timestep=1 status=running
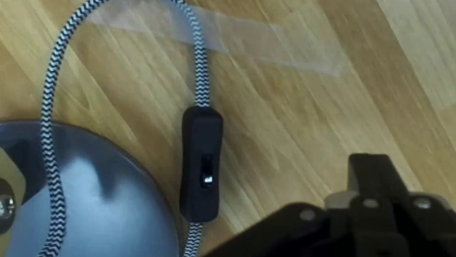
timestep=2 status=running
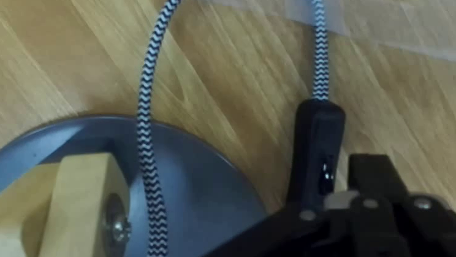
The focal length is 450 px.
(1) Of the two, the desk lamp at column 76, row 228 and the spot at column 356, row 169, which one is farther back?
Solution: The spot at column 356, row 169
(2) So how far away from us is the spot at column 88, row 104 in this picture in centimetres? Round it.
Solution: 20 cm
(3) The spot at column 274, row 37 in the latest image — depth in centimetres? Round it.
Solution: 19 cm
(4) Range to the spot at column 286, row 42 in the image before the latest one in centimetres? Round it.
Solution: 23 cm
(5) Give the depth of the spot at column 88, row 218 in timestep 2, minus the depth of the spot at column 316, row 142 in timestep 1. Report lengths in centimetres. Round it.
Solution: -11 cm
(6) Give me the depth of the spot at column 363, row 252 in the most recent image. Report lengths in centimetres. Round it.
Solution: 9 cm
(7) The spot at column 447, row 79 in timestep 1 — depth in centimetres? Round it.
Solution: 23 cm
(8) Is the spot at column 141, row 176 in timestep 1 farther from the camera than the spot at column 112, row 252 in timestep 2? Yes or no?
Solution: Yes
